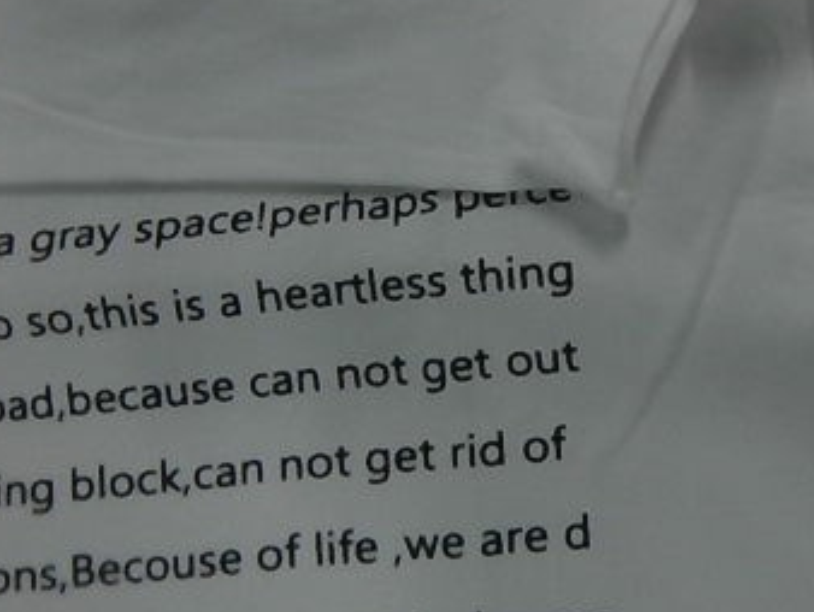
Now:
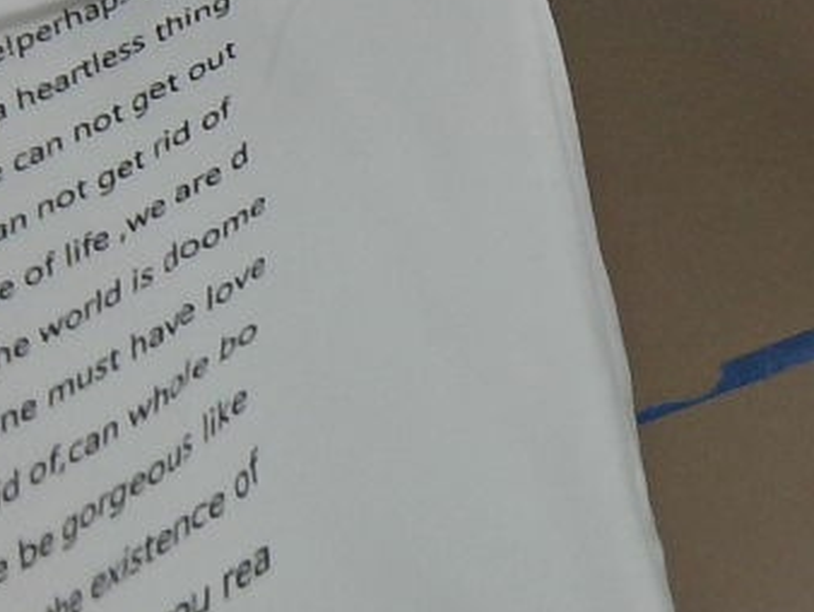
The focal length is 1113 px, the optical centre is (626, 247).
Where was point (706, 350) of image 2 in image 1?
out of view
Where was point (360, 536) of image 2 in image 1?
out of view
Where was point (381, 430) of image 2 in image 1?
out of view
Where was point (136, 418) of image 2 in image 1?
out of view
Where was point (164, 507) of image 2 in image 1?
out of view
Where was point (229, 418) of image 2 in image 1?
out of view
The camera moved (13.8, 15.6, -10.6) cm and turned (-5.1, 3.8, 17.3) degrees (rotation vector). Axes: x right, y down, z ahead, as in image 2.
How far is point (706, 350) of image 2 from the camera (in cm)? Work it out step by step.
Same point in image 1: out of view, so can't triangulate
Estimated depth ≈ 38.1 cm
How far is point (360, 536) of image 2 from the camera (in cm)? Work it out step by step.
Same point in image 1: out of view, so can't triangulate
Estimated depth ≈ 33.9 cm
